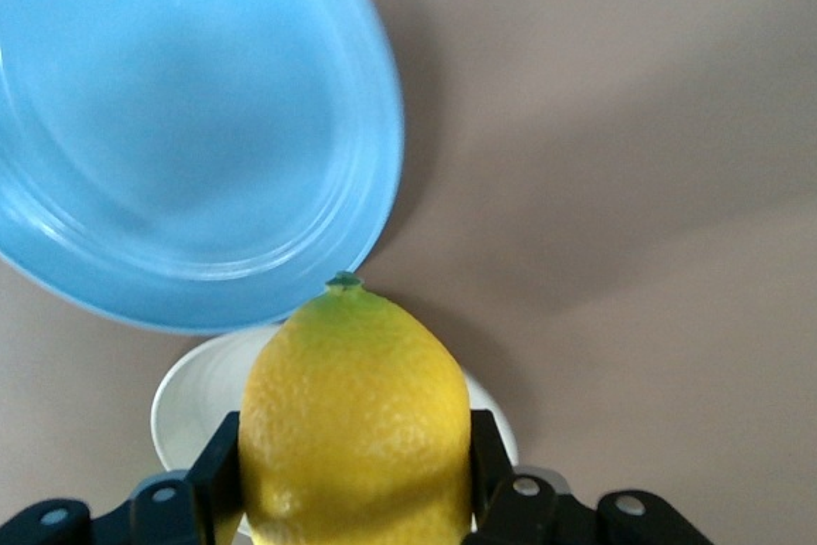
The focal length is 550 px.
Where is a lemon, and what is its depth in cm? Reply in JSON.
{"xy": [356, 414], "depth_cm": 12.0}
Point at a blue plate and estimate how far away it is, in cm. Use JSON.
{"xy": [171, 109], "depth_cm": 21.3}
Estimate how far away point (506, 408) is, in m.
0.294
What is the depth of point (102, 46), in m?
0.203
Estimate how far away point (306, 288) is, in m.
0.234
